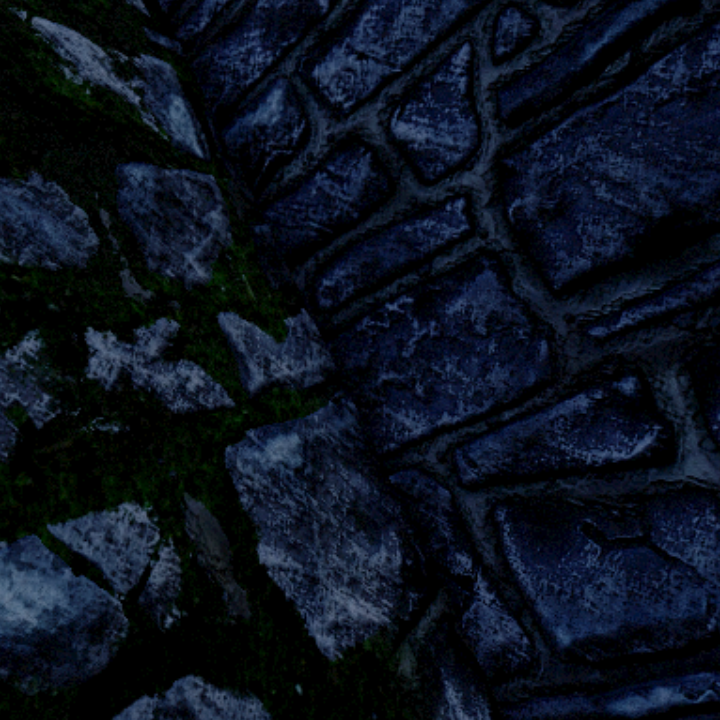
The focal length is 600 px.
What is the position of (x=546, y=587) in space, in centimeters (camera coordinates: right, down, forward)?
(59, 74, 223)

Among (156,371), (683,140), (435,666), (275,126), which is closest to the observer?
(156,371)

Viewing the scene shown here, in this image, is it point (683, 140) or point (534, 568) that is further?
point (534, 568)

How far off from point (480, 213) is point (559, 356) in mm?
549

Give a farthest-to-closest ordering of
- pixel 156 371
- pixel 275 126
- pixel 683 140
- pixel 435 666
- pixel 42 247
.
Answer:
1. pixel 275 126
2. pixel 435 666
3. pixel 683 140
4. pixel 156 371
5. pixel 42 247

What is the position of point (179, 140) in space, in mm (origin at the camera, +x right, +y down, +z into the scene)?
(-739, -902, 2292)

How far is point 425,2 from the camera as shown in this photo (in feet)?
7.01

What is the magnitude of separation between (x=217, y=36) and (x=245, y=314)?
142 cm

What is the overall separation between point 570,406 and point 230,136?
1780 millimetres

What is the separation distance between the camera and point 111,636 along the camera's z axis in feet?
4.12

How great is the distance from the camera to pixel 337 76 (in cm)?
233

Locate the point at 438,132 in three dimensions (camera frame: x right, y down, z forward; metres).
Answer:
(0.28, -0.84, 2.18)

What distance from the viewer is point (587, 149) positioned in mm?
1985

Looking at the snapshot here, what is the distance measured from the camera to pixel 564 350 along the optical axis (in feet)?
6.89

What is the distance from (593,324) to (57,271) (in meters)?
1.64

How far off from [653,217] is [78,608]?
187 centimetres

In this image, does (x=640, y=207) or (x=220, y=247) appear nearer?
(x=640, y=207)

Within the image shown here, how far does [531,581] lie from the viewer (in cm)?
225

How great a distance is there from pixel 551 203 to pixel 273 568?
1434 millimetres

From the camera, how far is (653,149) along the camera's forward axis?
1909 millimetres

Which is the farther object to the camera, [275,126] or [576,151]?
[275,126]

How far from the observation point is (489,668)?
236cm

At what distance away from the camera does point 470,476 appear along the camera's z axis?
230 centimetres
